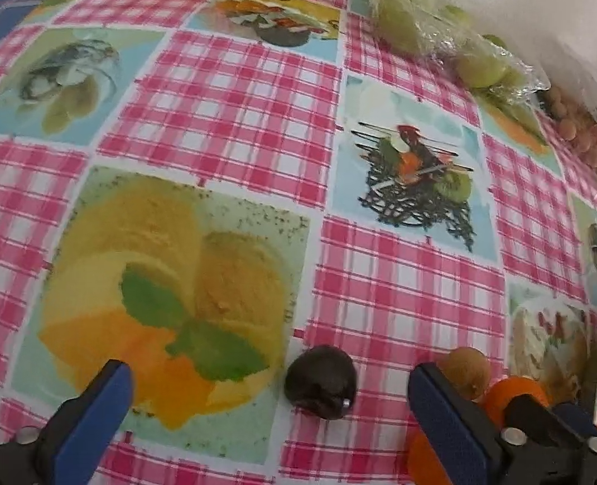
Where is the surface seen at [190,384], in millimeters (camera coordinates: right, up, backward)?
(-42, -56, -123)

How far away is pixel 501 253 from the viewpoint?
19.7 cm

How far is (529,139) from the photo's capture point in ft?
0.890

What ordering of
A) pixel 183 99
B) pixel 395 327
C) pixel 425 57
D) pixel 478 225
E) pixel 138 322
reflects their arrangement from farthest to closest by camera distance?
pixel 425 57, pixel 478 225, pixel 183 99, pixel 395 327, pixel 138 322

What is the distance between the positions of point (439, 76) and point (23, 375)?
35.6 centimetres

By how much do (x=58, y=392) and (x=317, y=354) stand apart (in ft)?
0.353

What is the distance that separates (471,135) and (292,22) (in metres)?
0.169

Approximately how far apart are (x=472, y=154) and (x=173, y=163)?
207 millimetres

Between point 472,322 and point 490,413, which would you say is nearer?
point 490,413

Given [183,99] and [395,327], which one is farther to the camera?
[183,99]

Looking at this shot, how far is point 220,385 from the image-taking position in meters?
0.125

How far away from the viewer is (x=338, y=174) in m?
0.184

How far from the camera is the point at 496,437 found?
0.067m

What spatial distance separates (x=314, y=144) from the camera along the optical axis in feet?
0.619

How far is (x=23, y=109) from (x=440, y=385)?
0.256 m

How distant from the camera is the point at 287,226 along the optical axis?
162 millimetres

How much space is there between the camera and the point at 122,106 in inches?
6.61

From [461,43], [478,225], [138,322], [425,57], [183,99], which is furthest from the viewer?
[425,57]

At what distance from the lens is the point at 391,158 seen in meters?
0.202

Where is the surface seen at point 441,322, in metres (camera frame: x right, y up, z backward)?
(0.075, -0.040, -0.164)

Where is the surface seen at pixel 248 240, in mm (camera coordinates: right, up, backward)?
(-23, 1, -155)

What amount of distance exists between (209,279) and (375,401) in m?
0.092

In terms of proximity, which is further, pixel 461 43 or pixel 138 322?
pixel 461 43
